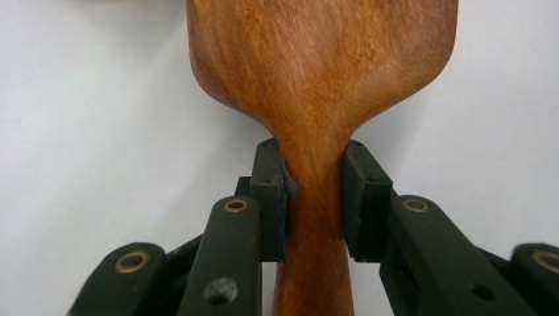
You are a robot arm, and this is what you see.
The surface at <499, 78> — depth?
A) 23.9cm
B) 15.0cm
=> B
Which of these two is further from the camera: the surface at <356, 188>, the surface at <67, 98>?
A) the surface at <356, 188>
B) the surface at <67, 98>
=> B
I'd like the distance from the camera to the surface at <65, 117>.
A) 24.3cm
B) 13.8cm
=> B
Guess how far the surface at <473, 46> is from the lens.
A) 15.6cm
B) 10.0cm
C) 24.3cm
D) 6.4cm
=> A
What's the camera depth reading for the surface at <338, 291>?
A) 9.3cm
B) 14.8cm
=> A
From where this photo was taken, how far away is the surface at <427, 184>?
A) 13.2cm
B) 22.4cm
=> A
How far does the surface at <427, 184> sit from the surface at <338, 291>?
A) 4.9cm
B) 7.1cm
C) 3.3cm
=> B
